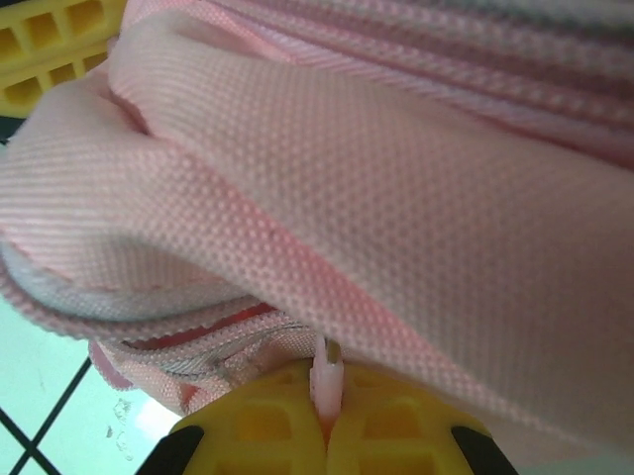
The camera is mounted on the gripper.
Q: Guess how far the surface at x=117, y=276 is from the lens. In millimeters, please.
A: approximately 65 millimeters
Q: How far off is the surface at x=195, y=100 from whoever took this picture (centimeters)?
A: approximately 5.9 centimeters
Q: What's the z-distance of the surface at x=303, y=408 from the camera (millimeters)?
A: approximately 69 millimeters
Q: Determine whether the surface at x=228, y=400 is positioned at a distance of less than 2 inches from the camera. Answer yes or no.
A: no
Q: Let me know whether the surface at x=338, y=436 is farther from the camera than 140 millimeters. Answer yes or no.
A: no
